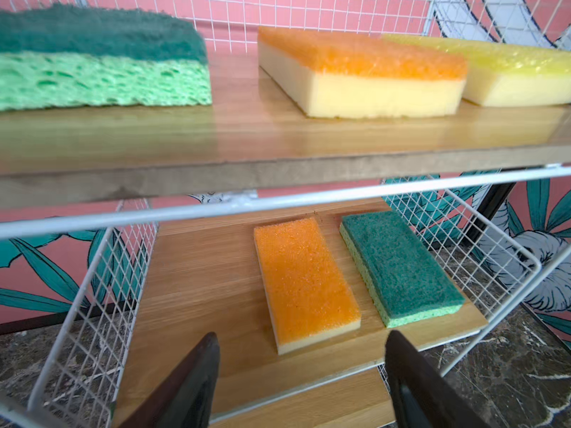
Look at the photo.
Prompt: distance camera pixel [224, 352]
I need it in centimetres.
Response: 19.0 centimetres.

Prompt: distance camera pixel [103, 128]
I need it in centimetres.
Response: 7.3 centimetres.

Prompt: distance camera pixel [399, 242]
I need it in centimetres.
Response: 24.3 centimetres.

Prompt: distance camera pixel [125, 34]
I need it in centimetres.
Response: 8.8 centimetres.

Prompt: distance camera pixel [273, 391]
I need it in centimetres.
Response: 17.1 centimetres.

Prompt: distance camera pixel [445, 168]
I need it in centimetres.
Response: 7.6 centimetres.

